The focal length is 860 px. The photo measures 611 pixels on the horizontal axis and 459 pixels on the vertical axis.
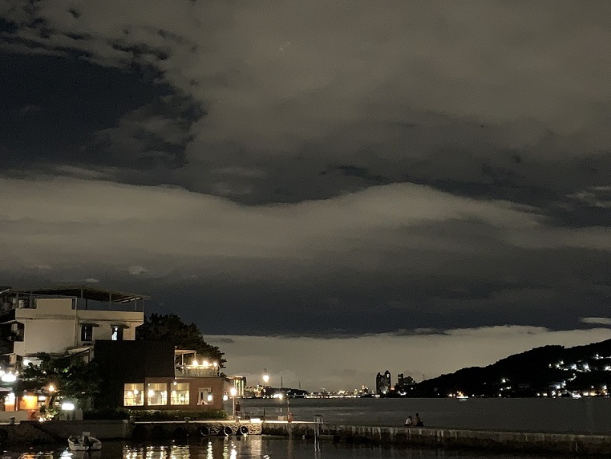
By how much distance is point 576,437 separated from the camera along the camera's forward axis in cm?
6294

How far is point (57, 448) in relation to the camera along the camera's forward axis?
74.5m

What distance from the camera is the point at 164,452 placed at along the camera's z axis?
2778 inches

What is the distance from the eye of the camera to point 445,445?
7089cm

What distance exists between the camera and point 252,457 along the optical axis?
66168 millimetres

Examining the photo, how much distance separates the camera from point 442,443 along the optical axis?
7132cm
